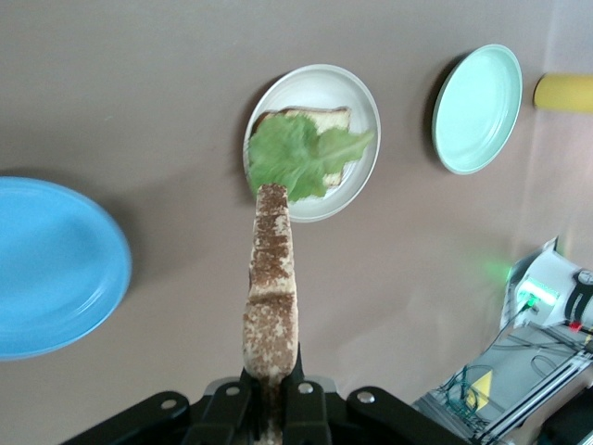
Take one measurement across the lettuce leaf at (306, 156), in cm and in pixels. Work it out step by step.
Real size ≈ 10.4 cm
Edge pixels: (298, 201), (314, 121)
Apparent size = sqrt((314 - 298)^2 + (201 - 121)^2) = 82 px
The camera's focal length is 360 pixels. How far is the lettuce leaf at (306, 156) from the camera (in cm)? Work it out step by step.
Depth = focal length * real size / apparent size = 360 * 10.4 / 82 = 45.7 cm
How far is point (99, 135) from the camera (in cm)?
36.4
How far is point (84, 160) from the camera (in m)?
0.365
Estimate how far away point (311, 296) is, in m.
0.590
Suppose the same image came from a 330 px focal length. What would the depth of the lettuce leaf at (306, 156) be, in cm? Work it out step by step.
Depth = focal length * real size / apparent size = 330 * 10.4 / 82 = 41.9 cm
